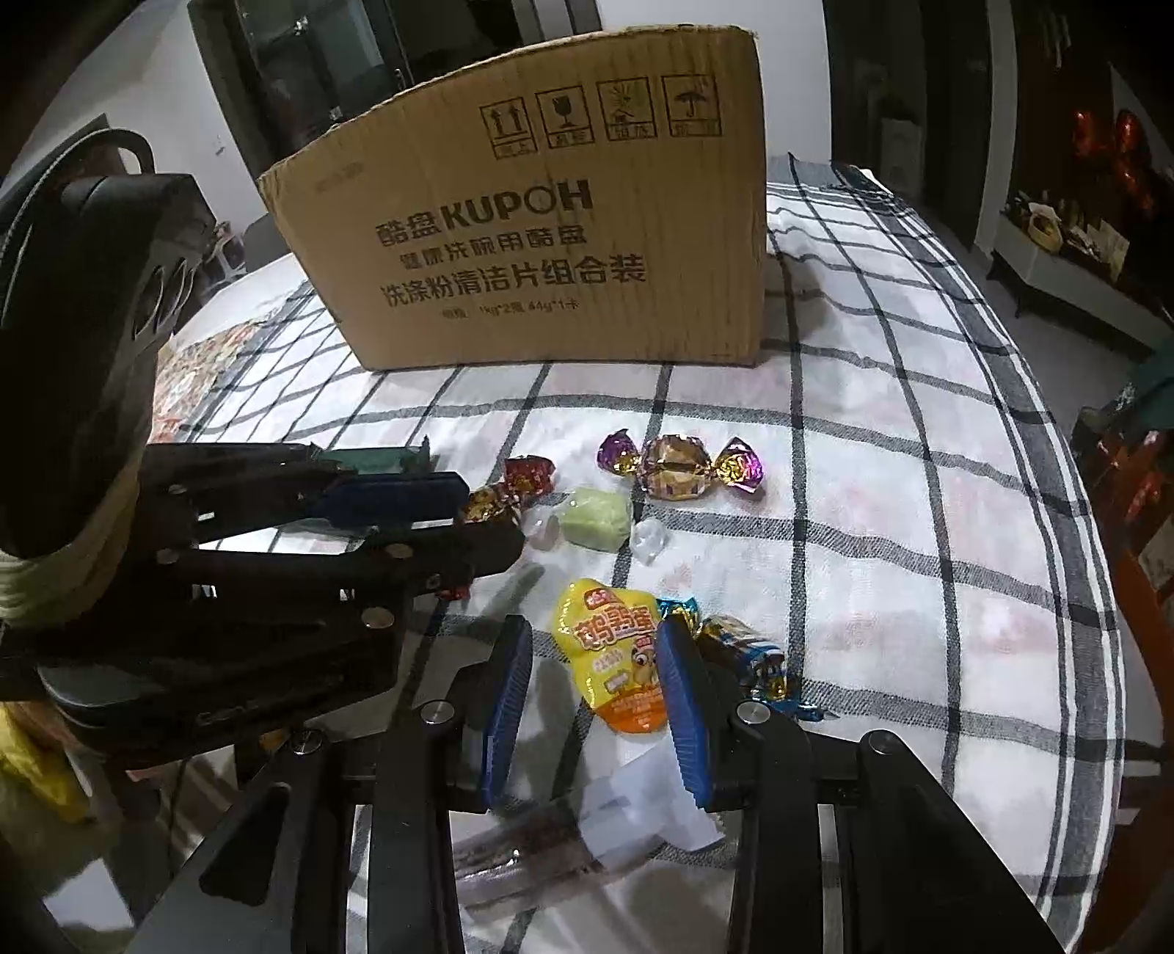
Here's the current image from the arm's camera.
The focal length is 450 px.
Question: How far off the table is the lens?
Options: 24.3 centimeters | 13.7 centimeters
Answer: 13.7 centimeters

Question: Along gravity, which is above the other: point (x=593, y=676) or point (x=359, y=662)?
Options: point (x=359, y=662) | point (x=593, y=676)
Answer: point (x=359, y=662)

